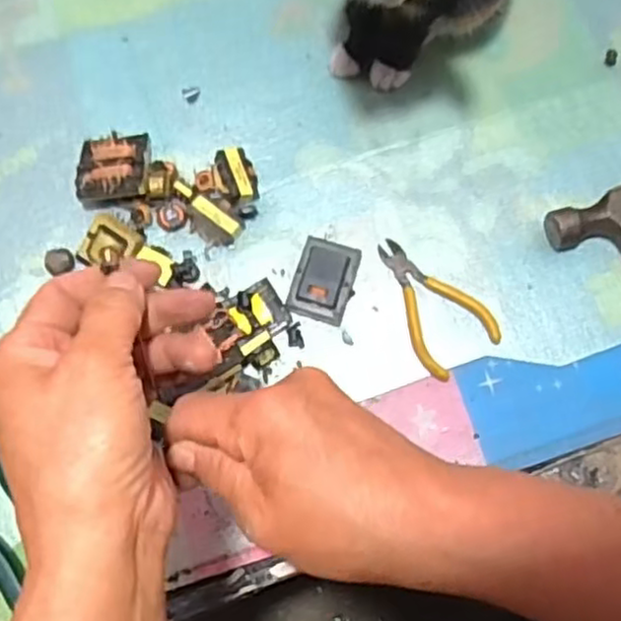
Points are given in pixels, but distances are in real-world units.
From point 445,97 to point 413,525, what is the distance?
38.5cm

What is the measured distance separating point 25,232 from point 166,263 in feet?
0.382

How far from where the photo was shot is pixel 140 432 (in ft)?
0.855

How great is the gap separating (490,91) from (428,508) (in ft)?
1.278

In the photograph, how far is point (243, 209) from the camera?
53.0 cm

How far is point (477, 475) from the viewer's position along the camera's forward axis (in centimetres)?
28.6

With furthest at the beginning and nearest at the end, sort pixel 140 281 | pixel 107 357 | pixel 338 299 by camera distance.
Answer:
pixel 338 299 → pixel 140 281 → pixel 107 357

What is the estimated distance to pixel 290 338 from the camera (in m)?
0.510

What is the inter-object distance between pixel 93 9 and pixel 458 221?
34.9 centimetres

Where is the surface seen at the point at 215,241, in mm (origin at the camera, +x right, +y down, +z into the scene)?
(-70, -51, 534)

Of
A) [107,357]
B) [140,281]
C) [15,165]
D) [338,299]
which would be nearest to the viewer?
[107,357]

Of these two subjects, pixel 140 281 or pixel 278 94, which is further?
pixel 278 94

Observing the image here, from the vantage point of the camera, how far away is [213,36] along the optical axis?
582 mm

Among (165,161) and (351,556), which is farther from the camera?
(165,161)

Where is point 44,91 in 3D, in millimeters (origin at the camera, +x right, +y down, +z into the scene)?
(-211, -175, 575)

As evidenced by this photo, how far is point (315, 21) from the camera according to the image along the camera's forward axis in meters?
0.583

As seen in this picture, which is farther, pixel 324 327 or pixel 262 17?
pixel 262 17

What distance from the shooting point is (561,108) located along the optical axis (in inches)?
21.84

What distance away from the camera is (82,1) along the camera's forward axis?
0.597m

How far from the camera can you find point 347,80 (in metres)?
0.566

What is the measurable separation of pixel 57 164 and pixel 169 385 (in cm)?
20.4

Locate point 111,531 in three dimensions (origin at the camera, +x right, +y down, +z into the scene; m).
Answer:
(-0.066, 0.074, 0.247)

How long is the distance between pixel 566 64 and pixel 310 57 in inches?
7.98
